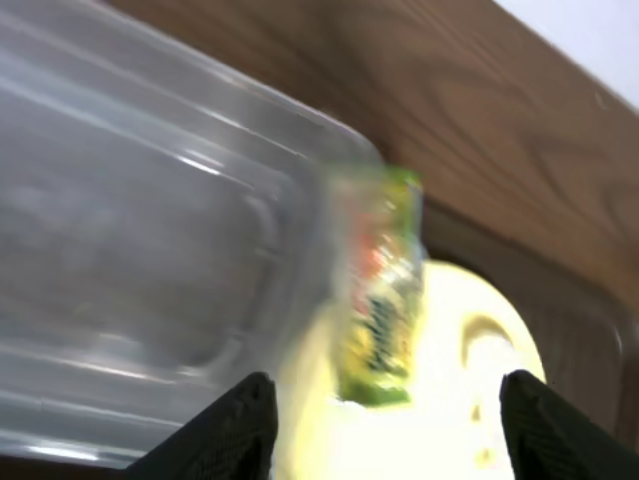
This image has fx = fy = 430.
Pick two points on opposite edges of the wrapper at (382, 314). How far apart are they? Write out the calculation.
Physical size ≈ 15.5 cm
Edge pixels: (372, 406), (400, 167)
Apparent size = √((400 - 372)² + (406 - 167)²) = 241 px
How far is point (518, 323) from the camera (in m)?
0.294
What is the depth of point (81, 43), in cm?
22.8
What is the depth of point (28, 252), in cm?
20.5
